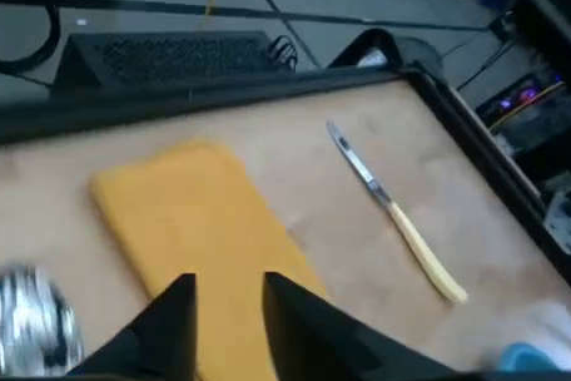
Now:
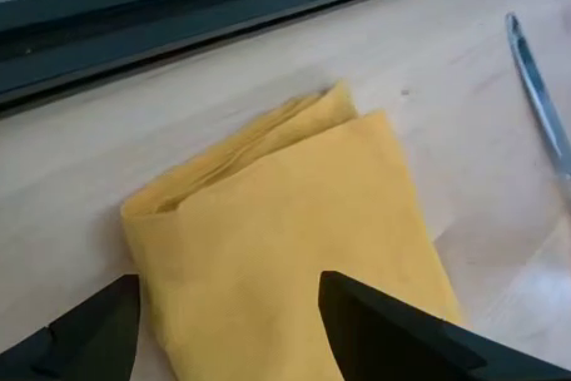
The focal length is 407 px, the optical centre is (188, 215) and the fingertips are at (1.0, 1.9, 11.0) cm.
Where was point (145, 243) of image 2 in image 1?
[110, 190]
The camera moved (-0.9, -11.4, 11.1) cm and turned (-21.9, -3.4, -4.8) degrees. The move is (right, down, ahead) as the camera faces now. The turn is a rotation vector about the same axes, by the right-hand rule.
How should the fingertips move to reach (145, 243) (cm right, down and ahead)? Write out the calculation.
In image 1: (110, 190)
Lens distortion: small
Corrected for the turn = (110, 190) rotated by (21.9, 3.4, 4.8) degrees = (138, 16)
Disparity in y = 16 - 243 = -227 px
Pixels from centre = 16 - 215 = -199 px
Depth = (focal length · move down - pixels from centre · move ahead) / disparity = (407 · (-11.4) - (-199) · 11.1) / (-227) = (-4639.8 - (-2208.9)) / (-227) = -2430.9 / (-227) = 10.7 cm
Right of the camera = (x - centre x) · depth / focal length = (145 - 188) · 10.7 / 407 = -1.1 cm
Down from the camera = (y - centre y) · depth / focal length = (243 - 215) · 10.7 / 407 = 0.7 cm
From the fingertips = (right, down, depth) - fingertips = (-1.1, 0.7, 10.7) - (1.0, 1.9, 11.0) = (-2.1, -1.2, -0.3) cm
Is that point where the fingertips would close? maybe
